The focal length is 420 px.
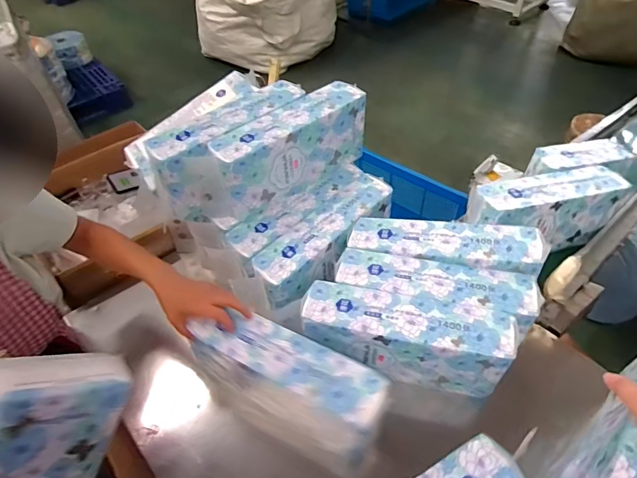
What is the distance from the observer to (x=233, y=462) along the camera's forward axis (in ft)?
2.916

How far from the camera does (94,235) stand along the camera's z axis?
0.773 meters

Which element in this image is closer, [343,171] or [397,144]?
[343,171]

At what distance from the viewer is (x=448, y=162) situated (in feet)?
8.678

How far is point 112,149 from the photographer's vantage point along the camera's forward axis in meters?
1.159

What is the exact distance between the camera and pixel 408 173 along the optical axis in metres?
1.772

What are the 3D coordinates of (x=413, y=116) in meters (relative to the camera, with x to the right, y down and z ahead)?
(0.571, -0.732, 2.502)

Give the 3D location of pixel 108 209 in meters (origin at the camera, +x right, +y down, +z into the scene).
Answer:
(-0.550, -0.077, 1.093)

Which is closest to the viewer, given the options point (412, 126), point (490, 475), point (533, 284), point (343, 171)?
point (490, 475)

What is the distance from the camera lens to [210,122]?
2.785 ft

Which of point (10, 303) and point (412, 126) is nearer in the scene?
point (10, 303)

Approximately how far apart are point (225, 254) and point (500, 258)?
0.522 metres

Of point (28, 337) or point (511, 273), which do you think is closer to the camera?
point (28, 337)

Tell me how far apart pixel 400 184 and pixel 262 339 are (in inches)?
49.79

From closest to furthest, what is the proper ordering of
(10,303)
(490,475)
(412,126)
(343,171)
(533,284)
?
(490,475)
(10,303)
(533,284)
(343,171)
(412,126)

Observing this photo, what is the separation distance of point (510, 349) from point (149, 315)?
72.1 centimetres

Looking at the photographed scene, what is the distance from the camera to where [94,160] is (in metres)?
1.138

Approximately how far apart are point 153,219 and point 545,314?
92.6 centimetres

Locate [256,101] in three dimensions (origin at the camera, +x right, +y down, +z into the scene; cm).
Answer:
(-13.3, -29.4, 89.7)

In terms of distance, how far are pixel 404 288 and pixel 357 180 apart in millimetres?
311

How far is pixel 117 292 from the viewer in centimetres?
94.7

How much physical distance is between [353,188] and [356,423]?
502 mm

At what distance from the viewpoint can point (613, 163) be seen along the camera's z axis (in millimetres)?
968
